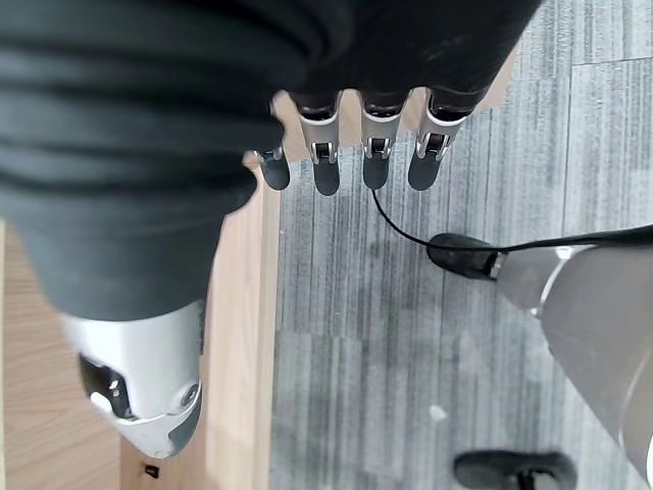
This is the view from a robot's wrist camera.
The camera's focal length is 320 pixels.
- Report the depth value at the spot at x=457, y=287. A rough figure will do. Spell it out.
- Five hundred eighty-two millimetres.
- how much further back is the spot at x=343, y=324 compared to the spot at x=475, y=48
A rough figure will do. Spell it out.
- Five hundred eighty-nine millimetres.
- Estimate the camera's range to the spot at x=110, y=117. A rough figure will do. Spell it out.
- Thirty-seven millimetres.
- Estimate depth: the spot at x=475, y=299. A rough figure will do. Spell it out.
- Five hundred seventy-one millimetres.
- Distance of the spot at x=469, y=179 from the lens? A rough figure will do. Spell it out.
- Five hundred eighty-one millimetres.
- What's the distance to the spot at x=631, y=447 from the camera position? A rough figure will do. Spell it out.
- One hundred seventy-five millimetres.
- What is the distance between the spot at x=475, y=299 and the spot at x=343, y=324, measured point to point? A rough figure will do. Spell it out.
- Two hundred forty-seven millimetres.
